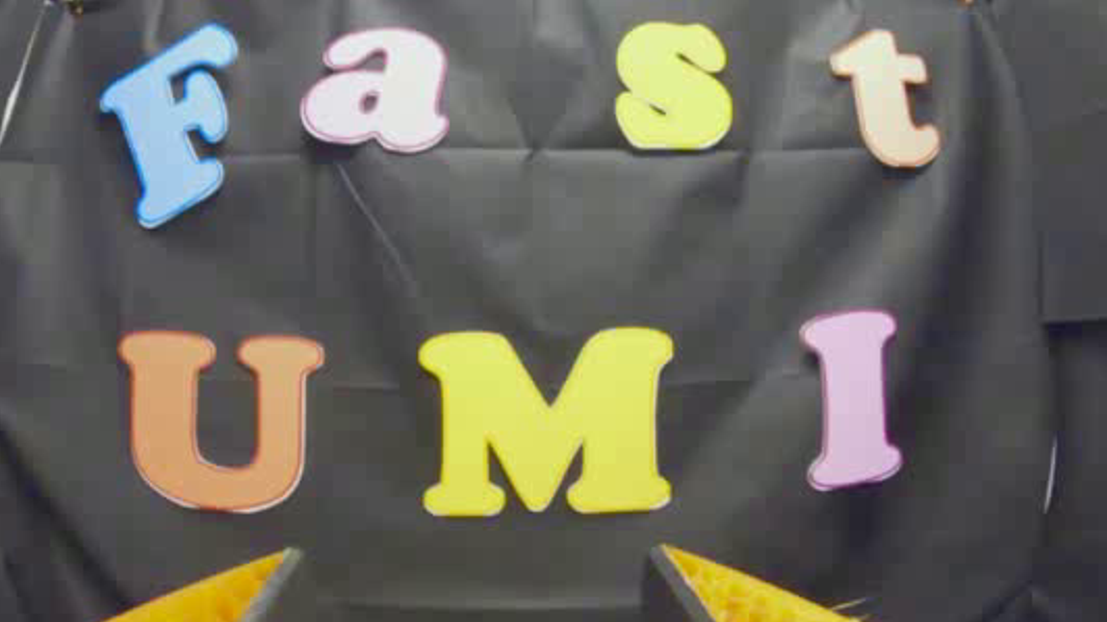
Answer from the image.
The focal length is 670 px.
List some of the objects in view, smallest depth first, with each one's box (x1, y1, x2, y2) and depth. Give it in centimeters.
- orange letter U: [119, 331, 325, 514]; 89.1 cm
- yellow letter: [420, 327, 674, 516]; 91.8 cm
- blue letter F: [100, 23, 237, 229]; 101.2 cm
- yellow letter: [614, 21, 732, 152]; 104.6 cm

